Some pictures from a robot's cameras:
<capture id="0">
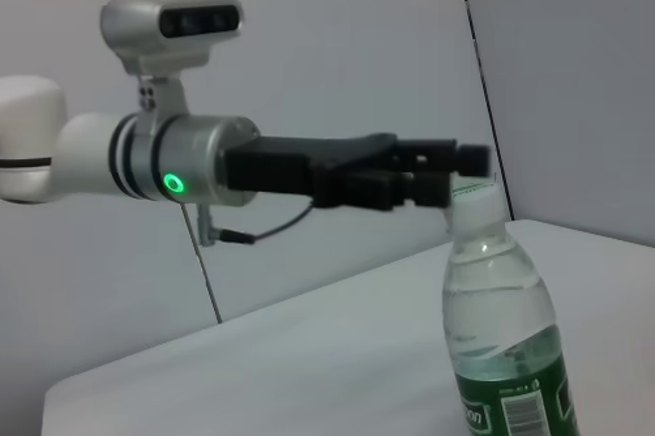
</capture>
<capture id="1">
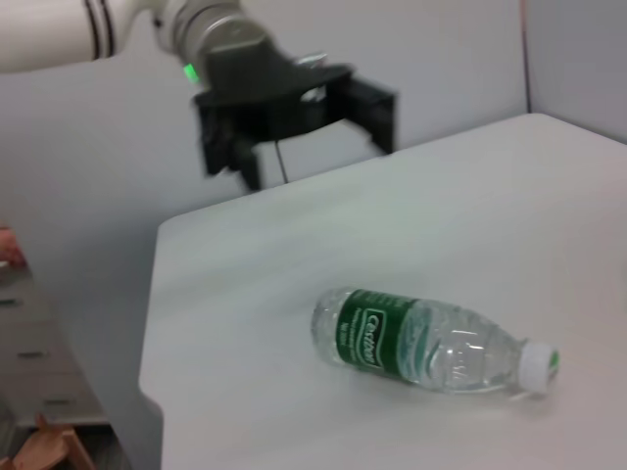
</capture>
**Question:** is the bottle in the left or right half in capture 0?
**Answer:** right

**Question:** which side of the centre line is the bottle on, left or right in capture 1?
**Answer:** right

